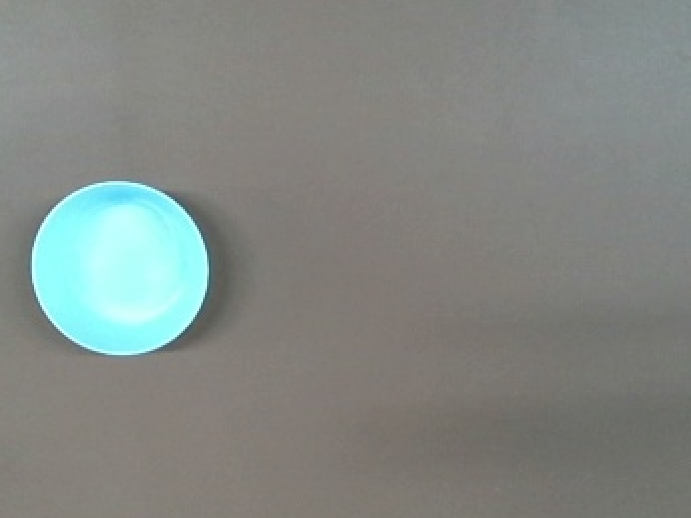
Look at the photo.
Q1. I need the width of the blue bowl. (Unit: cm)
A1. approximately 12.1cm

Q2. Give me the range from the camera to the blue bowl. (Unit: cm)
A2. approximately 56.3cm

